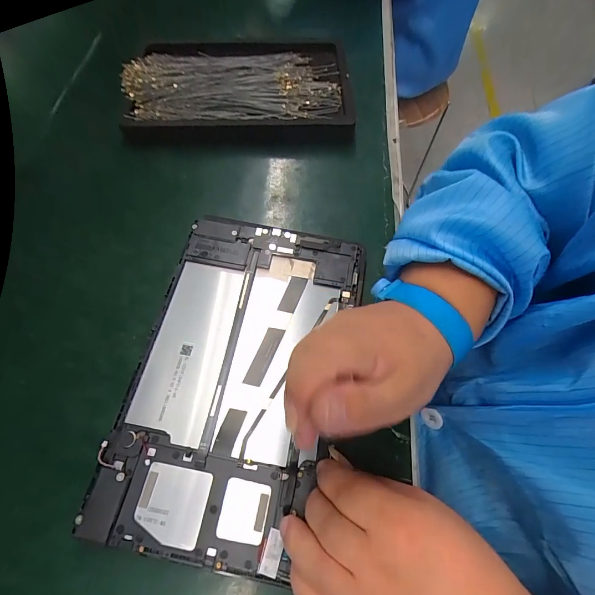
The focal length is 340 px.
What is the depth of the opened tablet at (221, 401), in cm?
25.0
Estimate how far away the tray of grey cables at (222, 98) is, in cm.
39.7
